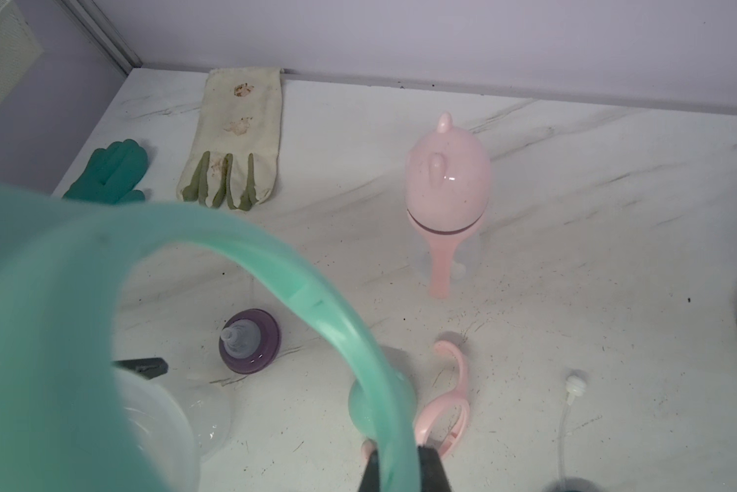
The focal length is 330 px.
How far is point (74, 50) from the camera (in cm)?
53.9
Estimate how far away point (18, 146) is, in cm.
48.0
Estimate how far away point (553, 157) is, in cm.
43.6
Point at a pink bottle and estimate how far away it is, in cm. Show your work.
Pixel: (447, 162)
Endpoints: (448, 113), (448, 293)
Span in the image = 293 - 113 = 180 px
Physical span: about 13.4 cm
Distance from the camera = focal length * physical span / span in the image = 330 * 13.4 / 180 = 24.6 cm
